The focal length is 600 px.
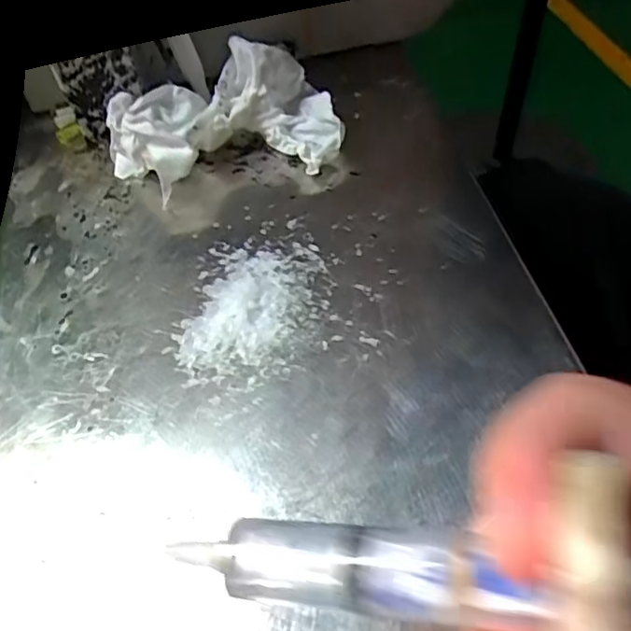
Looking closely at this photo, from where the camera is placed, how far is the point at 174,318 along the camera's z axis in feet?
0.86

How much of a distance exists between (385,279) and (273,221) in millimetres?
64

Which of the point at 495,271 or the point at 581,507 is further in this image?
the point at 495,271

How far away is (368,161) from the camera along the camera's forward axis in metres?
0.33

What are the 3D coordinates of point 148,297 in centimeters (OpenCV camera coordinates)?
(-7.5, -0.8, 27.0)

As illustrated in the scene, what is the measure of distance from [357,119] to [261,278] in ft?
0.40

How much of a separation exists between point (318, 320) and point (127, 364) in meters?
0.08

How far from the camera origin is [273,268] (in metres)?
0.27

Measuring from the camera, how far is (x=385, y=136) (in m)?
0.33

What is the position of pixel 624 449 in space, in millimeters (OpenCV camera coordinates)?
(57, 25, 111)

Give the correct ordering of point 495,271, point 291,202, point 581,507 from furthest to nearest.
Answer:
point 291,202, point 495,271, point 581,507

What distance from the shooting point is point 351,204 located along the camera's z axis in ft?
0.96

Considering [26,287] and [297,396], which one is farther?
[26,287]

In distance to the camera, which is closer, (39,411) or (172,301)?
(39,411)

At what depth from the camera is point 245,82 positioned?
0.31m

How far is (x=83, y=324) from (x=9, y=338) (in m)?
0.03

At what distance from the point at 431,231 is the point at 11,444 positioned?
200 millimetres

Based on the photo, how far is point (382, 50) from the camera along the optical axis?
1.179ft

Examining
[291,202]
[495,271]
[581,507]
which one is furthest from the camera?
[291,202]

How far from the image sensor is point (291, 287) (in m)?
0.27

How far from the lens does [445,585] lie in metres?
0.11

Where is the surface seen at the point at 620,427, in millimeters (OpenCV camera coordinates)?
(57, 21, 112)

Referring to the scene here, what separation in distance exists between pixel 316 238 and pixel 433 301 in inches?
2.50
